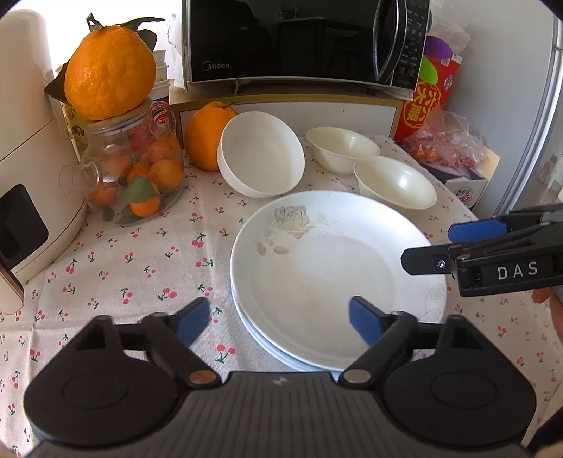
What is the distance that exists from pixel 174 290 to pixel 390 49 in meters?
0.528

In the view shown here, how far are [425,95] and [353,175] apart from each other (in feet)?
1.698

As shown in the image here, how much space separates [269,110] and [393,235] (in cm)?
34.1

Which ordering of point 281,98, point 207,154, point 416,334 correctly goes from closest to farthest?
point 416,334, point 207,154, point 281,98

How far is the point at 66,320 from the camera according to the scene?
0.179 meters

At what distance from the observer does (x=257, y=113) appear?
30.1cm

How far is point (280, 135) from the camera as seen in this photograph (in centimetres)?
32.1

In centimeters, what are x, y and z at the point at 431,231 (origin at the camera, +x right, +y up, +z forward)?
(20.0, 1.0, 30.3)

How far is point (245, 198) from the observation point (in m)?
0.324

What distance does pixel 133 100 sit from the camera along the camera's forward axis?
196 millimetres

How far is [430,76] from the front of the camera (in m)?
0.457

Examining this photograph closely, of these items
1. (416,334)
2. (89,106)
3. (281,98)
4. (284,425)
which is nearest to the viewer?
(284,425)

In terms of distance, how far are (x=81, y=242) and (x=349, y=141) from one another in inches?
16.69

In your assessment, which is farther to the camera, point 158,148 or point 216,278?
point 158,148

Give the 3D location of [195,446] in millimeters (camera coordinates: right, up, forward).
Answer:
(-16, -39, 37)

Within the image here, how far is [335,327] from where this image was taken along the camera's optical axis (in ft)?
0.603

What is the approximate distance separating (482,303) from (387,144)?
36.6 cm

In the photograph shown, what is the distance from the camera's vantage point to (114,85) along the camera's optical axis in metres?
0.164

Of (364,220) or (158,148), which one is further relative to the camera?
(158,148)

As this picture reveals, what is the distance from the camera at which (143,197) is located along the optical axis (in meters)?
0.259

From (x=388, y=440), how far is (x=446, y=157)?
30.49 inches

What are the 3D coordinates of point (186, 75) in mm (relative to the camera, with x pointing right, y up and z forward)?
(-142, 251, 326)

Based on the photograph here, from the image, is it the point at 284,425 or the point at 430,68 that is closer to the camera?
the point at 284,425
